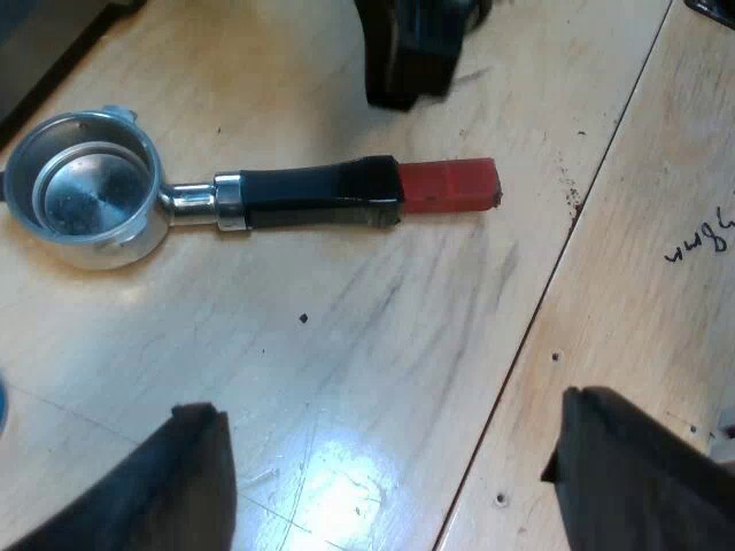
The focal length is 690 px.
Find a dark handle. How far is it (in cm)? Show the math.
Pixel: (356, 192)
Edge pixels: (241, 193), (402, 191)
Size in pixels = sqrt((402 - 241)^2 + (193 - 191)^2) = 161 px
Actual size ≈ 7.1 cm
Depth = focal length * actual size / size in pixels = 690 * 7.1 / 161 = 30.4 cm
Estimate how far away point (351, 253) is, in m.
0.33
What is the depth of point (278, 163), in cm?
33.9
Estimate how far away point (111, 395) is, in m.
0.28
